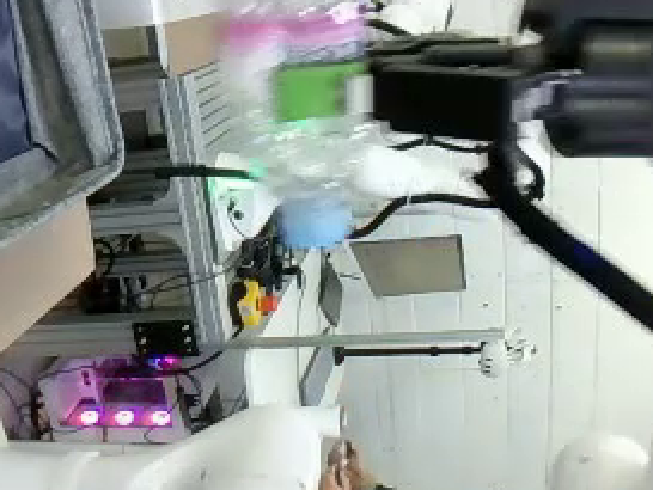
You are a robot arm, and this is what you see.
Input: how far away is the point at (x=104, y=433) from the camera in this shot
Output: about 2.54 m
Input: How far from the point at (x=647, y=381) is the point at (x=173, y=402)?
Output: about 1.96 m
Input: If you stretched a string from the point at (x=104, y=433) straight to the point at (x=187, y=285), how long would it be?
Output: about 0.88 m
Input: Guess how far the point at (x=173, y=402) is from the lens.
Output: about 2.44 m
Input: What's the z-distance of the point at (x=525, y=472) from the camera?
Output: about 3.55 m
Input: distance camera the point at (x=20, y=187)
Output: about 0.76 m
